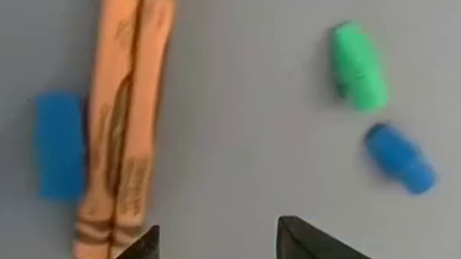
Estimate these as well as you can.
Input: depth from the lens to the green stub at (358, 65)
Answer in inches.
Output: 5.2
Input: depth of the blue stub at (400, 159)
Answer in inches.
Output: 5.8
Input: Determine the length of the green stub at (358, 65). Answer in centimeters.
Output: 2.7
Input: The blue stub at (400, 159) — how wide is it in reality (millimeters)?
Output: 14
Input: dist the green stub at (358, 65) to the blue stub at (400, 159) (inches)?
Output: 1.4
